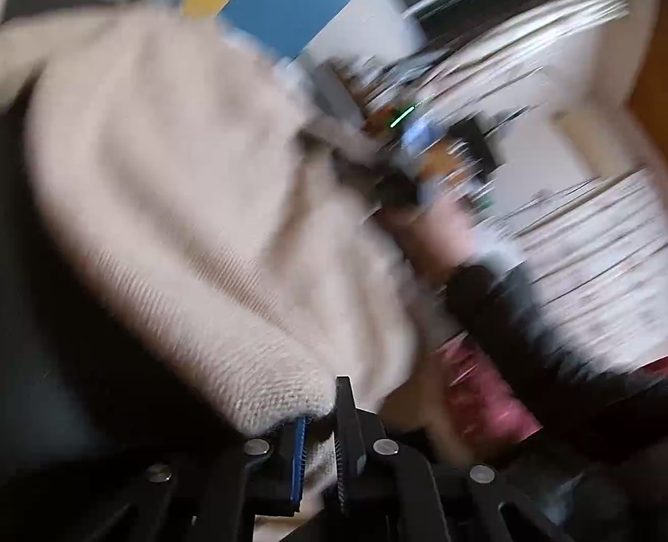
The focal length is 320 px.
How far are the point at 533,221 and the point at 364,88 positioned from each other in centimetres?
235.8

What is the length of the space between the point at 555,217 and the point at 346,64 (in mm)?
2578

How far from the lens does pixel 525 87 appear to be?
1862 mm

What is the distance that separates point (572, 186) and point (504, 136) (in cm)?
139.6

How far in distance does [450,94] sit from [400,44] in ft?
1.440

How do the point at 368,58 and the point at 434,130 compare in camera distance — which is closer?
the point at 368,58

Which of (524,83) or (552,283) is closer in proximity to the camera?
(524,83)

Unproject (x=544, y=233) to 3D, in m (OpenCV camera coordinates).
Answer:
(2.166, -0.430, 2.692)

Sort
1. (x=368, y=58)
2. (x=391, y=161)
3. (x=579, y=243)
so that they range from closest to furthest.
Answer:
1. (x=391, y=161)
2. (x=368, y=58)
3. (x=579, y=243)

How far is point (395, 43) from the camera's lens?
1422mm

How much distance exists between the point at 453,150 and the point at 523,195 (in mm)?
1138

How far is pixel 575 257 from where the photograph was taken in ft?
8.180

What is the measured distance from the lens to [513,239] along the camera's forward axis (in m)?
2.823

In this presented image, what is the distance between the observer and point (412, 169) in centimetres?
36.5

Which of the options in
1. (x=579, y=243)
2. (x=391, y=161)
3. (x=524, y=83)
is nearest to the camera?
(x=391, y=161)

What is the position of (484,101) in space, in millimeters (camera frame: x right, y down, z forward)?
(1160, -1336, 1962)

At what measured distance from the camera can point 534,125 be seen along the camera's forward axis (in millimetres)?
2610

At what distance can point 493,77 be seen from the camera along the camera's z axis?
1564mm

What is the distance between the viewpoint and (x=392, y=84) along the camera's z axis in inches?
61.50

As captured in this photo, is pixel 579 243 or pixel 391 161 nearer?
pixel 391 161

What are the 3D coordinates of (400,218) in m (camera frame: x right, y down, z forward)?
(0.086, -0.069, 0.393)

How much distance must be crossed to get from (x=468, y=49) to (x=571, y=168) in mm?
2013

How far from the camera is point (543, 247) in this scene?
2.701m
